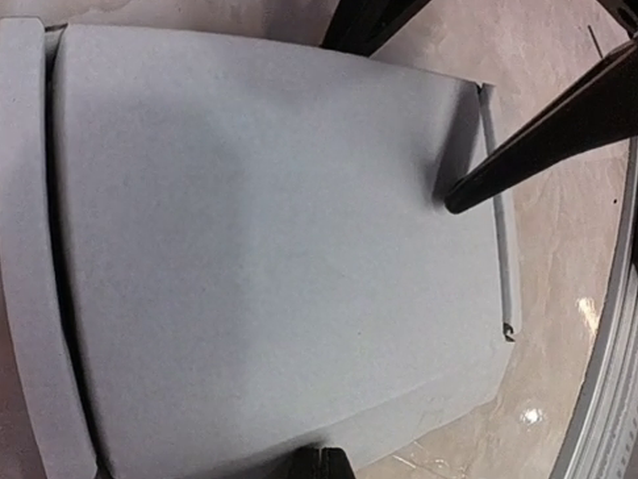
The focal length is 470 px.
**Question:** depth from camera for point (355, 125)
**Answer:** 9.9 cm.

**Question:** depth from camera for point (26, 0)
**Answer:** 8.1 cm.

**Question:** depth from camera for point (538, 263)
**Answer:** 19.7 cm.

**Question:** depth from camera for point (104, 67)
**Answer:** 6.8 cm.

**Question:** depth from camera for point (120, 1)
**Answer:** 9.4 cm.

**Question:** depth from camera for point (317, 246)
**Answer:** 9.2 cm.

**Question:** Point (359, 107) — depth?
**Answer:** 10.0 cm.

